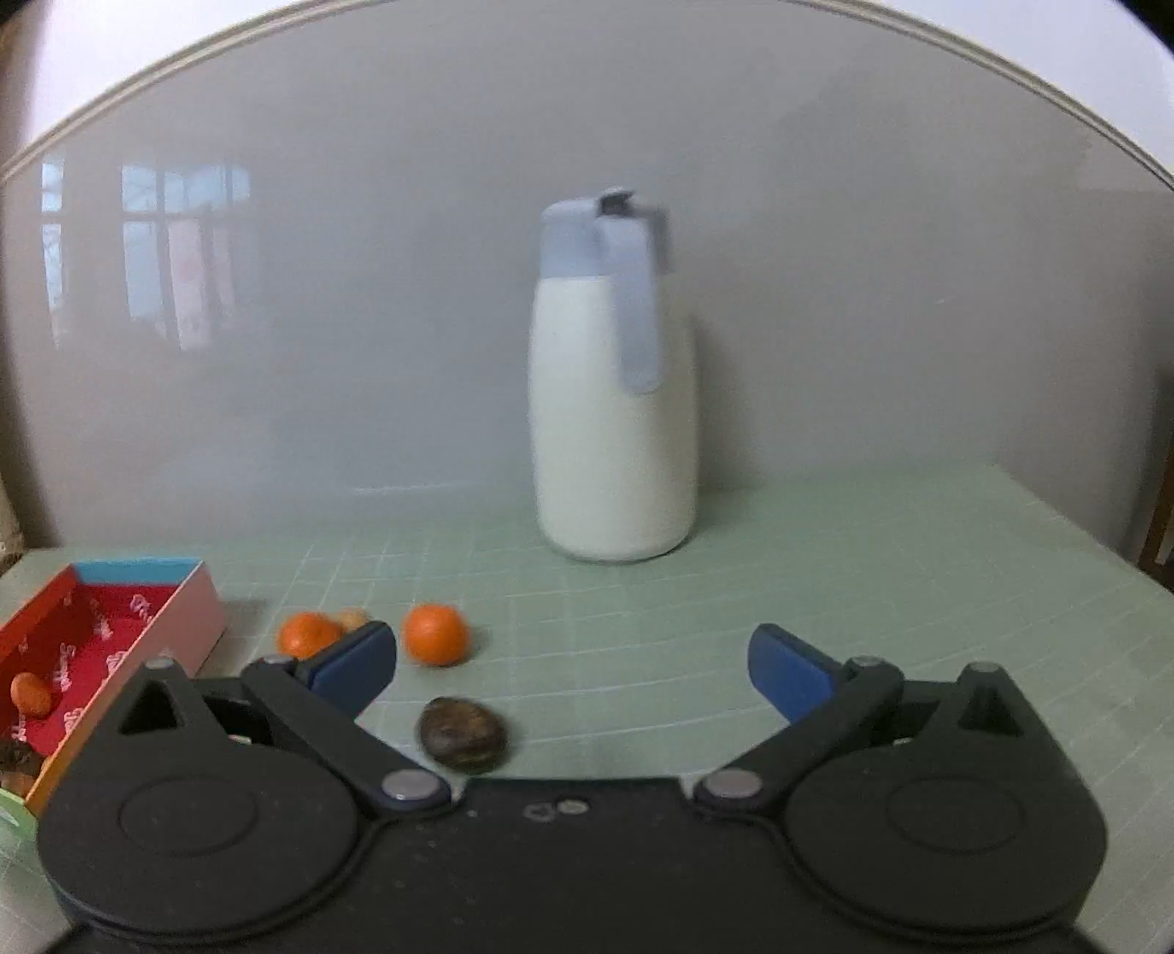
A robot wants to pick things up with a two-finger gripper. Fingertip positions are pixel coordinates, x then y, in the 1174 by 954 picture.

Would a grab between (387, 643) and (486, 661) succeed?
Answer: Yes

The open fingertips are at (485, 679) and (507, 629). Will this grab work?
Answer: No

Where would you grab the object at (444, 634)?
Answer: [[393, 669], [483, 631]]

